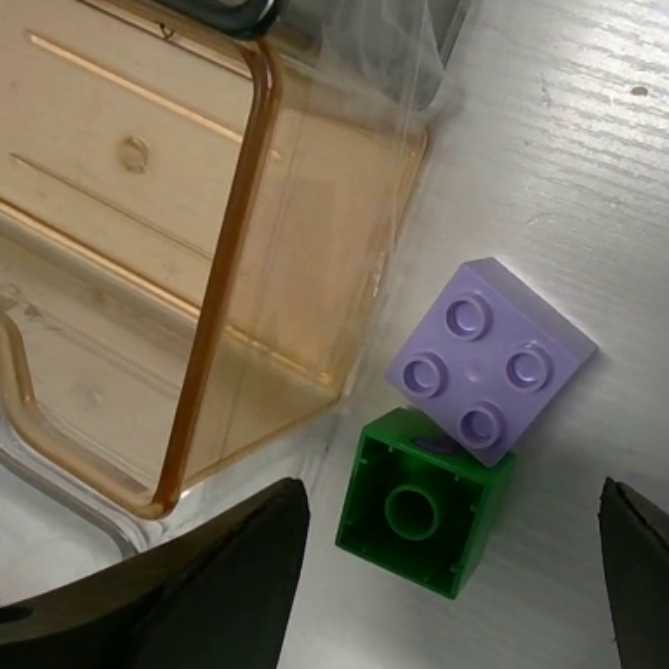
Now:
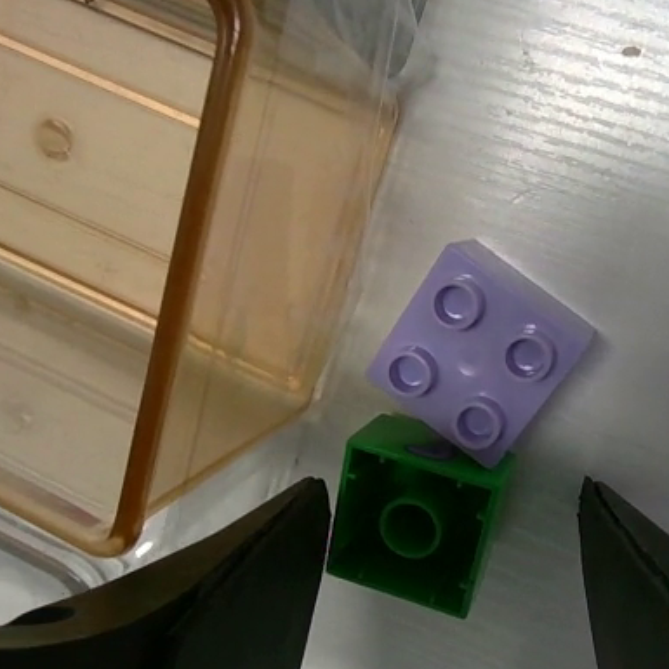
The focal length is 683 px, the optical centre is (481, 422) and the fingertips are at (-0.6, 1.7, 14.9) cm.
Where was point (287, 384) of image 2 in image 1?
[320, 380]
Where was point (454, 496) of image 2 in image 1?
[452, 487]
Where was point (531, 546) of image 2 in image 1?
[527, 539]
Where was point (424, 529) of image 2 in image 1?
[424, 514]
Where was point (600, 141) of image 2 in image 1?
[608, 172]
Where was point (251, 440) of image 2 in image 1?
[283, 427]
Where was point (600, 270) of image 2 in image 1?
[604, 289]
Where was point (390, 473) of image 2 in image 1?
[398, 461]
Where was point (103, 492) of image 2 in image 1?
[152, 464]
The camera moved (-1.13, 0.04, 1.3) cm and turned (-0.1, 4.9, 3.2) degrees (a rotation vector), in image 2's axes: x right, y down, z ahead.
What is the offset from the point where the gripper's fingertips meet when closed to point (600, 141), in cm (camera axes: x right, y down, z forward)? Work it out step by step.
Match in image 1: (608, 172)
Lens distortion: small
With the camera's turn undone = (608, 172) rotated by (0.1, -4.9, -3.2) degrees = (535, 168)
Disparity in x = 535 − 600 = -65 px
Pixels from centre = 535 − 481 = 54 px
Depth = (focal length × move right − pixels from centre × move ahead) / disparity = (683 × (-1.13) − 54 × 1.3) / (-65) = (-771.79 − 70.2) / (-65) = -841.99 / (-65) = 13.0 cm
Right of the camera = (x − centre x) × depth / focal length = (600 − 481) × 13.0 / 683 = 2.3 cm
Down from the camera = (y − centre y) × depth / focal length = (141 − 422) × 13.0 / 683 = -5.3 cm
From the fingertips = (right, down, depth) − fingertips = (2.3, -5.3, 13.0) − (-0.6, 1.7, 14.9) = (2.9, -7.0, -1.9) cm
Between the fingers? no
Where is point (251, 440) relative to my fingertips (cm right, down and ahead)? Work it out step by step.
Match in image 1: (283, 427)
Lens distortion: small
With the camera's turn undone = (283, 427) rotated by (0.1, -4.9, -3.2) degrees = (219, 439)
Disparity in x = 219 − 251 = -32 px
Pixels from centre = 219 − 481 = -262 px
Depth = (focal length × move right − pixels from centre × move ahead) / disparity = (683 × (-1.13) − (-262) × 1.3) / (-32) = (-771.79 − (-340.6)) / (-32) = -431.19 / (-32) = 13.5 cm
Right of the camera = (x − centre x) × depth / focal length = (251 − 481) × 13.5 / 683 = -4.5 cm
Down from the camera = (y − centre y) × depth / focal length = (440 − 422) × 13.5 / 683 = 0.4 cm
From the fingertips = (right, down, depth) − fingertips = (-4.5, 0.4, 13.5) − (-0.6, 1.7, 14.9) = (-3.9, -1.3, -1.4) cm
Between the fingers? no
